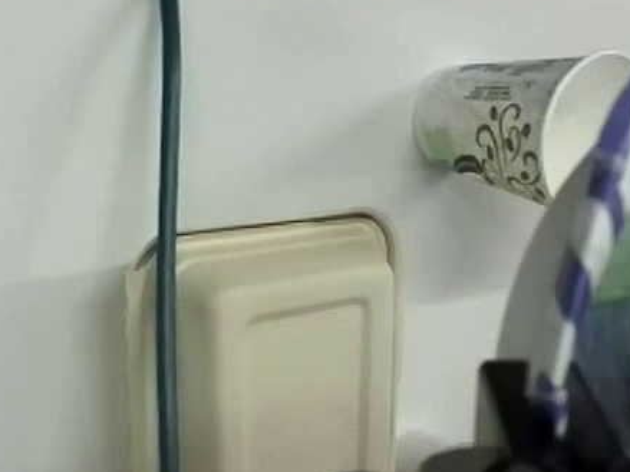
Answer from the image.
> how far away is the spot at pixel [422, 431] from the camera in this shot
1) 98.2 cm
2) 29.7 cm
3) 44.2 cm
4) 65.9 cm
4)
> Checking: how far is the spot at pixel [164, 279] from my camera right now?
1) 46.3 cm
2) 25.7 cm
1)
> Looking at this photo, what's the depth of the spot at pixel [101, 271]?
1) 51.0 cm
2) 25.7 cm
1)
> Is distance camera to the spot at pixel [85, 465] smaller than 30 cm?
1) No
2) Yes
1)
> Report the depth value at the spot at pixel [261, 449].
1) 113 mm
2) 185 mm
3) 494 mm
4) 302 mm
3)
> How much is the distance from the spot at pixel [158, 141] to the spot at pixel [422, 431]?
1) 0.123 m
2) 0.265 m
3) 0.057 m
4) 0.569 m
2)
